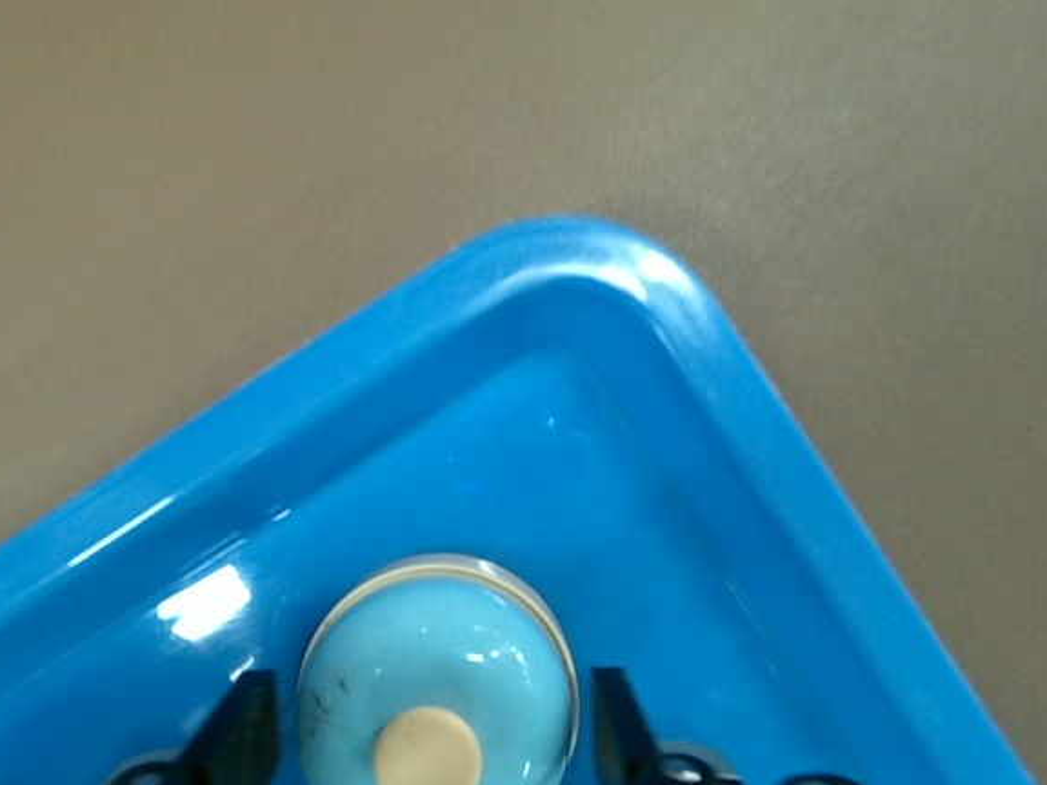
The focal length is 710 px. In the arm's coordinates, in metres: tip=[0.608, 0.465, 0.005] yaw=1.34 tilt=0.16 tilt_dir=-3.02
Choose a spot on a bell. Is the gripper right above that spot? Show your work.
Bell: at (435, 709)
Spot straight below the gripper: (432, 694)
Gap right in the image ≈ 0.004 m
Gap up in the image ≈ 0.007 m, after correcting for the viewing angle (in raw pixels, the point is below the landing spot)
Image right, in the arm's axes = (cos(yaw), sin(yaw)) = (cos(1.34), sin(1.34)) = (0.229, 0.973)
Image up, in the arm's axes = (-sin(yaw), cos(yaw)) = (-0.973, 0.229)
Move = gap right * image right + gap up * image up = 0.004 * (0.229, 0.973) + 0.007 * (-0.973, 0.229) = (-0.006, 0.005) m
Target = tip + move = (0.608, 0.465) + (-0.006, 0.005) = (0.602, 0.470) m
Distance to move = sqrt((-0.006)^2 + 0.005^2) = 0.008 m
Lined up (within 0.02 m)? 0.008 < 0.02, so yes
